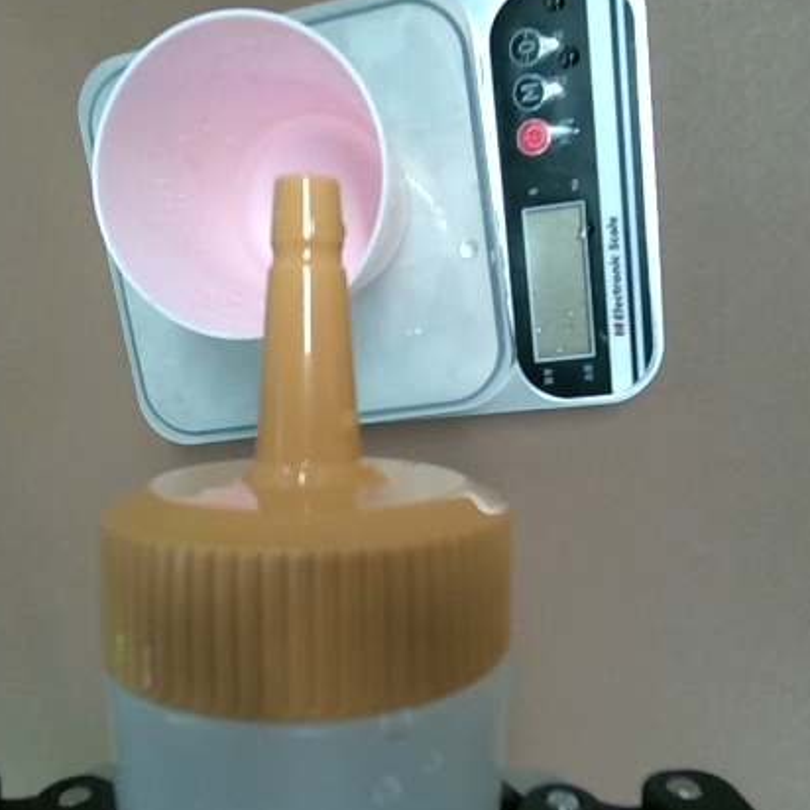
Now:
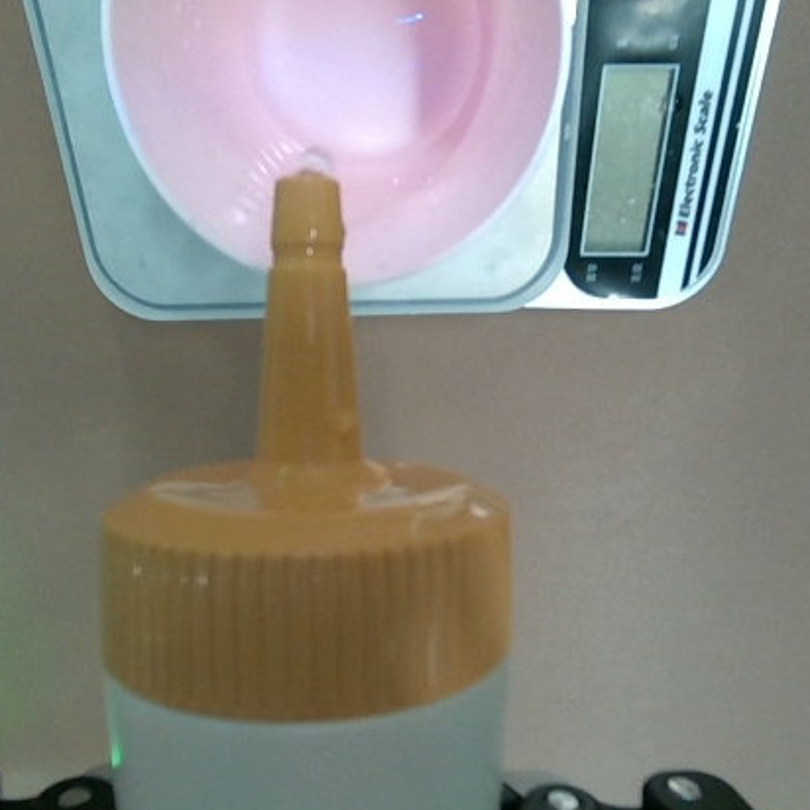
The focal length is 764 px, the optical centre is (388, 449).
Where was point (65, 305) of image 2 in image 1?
[137, 456]
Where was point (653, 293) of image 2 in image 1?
[608, 389]
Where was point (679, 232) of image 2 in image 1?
[618, 333]
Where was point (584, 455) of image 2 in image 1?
[594, 562]
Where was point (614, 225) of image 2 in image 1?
[560, 334]
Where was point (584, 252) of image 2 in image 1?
[538, 359]
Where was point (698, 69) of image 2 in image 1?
[600, 201]
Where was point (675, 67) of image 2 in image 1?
[580, 203]
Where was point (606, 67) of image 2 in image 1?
[524, 211]
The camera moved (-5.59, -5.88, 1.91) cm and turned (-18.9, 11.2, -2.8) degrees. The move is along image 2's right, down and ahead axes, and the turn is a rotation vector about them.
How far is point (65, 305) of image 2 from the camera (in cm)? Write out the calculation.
In image 1: (137, 456)
Lens distortion: small
With the camera's turn undone = (137, 456) rotated by (18.9, -11.2, 2.8) degrees = (-58, 164)
Parallax in y = 164 - 305 = -141 px
Pixels from centre = 164 - 449 = -285 px
Depth = (focal length · move down - pixels from centre · move ahead) / parallax = (764 · (-5.88) - (-285) · 1.91) / (-141) = (-4492.32 - (-544.35)) / (-141) = -3947.97 / (-141) = 28.0 cm
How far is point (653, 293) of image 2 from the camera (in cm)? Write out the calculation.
In image 1: (608, 389)
Lens distortion: small
With the camera's turn undone = (608, 389) rotated by (18.9, -11.2, 2.8) degrees = (472, 134)
Parallax in x = 472 - 653 = -181 px
Pixels from centre = 472 - 388 = 84 px
Depth = (focal length · move right - pixels from centre · move ahead) / parallax = (764 · (-5.59) - 84 · 1.91) / (-181) = (-4270.76 - 160.44) / (-181) = -4431.2 / (-181) = 24.5 cm
